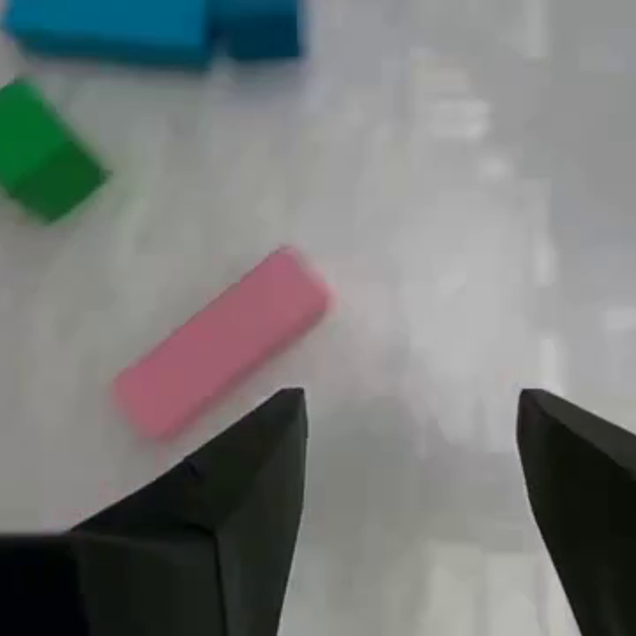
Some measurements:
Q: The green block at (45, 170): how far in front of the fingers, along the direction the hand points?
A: 9.3 centimetres.
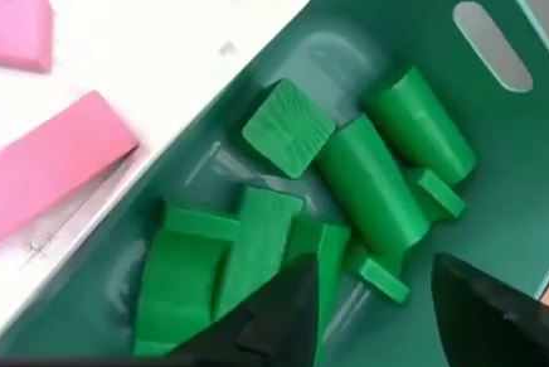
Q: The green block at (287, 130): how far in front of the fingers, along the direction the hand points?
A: 7.6 centimetres.
